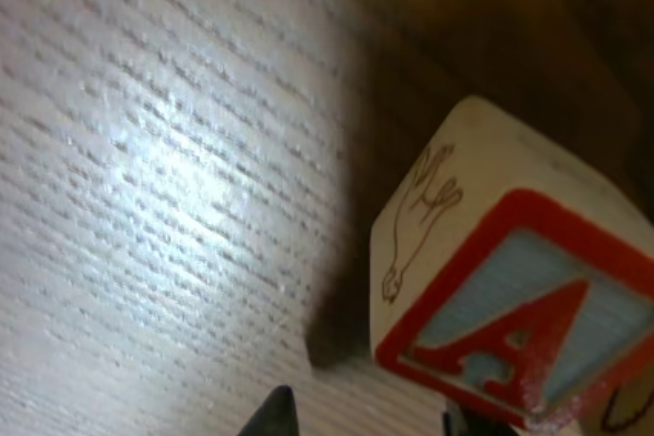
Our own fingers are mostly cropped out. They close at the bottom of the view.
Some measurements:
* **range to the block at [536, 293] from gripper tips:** 5 centimetres
